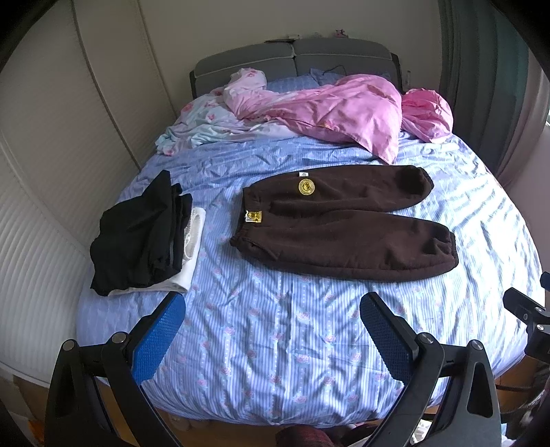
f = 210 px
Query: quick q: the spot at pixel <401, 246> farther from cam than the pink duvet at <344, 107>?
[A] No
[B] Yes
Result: [A]
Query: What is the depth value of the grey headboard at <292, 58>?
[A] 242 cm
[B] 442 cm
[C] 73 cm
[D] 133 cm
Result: [D]
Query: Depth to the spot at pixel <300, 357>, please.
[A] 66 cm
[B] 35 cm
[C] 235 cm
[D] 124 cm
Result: [B]
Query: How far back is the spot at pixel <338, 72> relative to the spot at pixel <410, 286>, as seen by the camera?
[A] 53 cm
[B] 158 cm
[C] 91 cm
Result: [C]
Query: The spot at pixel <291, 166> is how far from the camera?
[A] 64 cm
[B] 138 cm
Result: [A]
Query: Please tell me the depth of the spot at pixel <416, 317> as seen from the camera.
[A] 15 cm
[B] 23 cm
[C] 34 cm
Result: [C]
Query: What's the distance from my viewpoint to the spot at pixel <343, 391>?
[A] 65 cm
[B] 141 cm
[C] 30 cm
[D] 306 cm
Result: [C]
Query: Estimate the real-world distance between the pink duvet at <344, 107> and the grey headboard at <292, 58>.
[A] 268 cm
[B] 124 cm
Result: [B]
